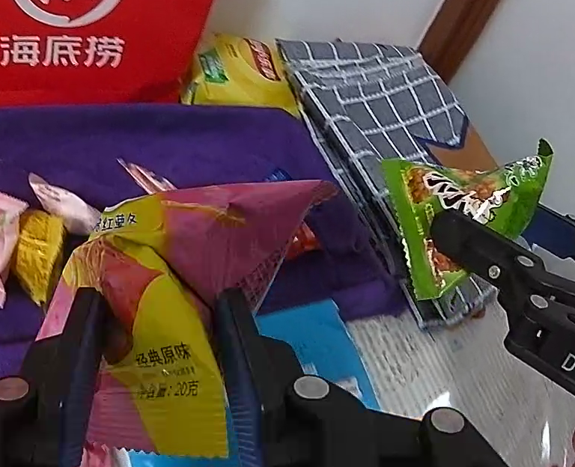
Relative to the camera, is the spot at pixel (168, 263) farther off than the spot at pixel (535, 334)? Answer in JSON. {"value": false}
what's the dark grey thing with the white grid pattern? a checked cloth
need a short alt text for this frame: Black robot fingers over a purple container and colourful wrapped snacks.
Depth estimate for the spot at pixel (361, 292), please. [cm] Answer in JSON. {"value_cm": 34.9}
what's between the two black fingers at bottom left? a pink and yellow packet
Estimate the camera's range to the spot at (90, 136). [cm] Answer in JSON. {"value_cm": 35.3}
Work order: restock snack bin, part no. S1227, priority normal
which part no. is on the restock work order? S1227
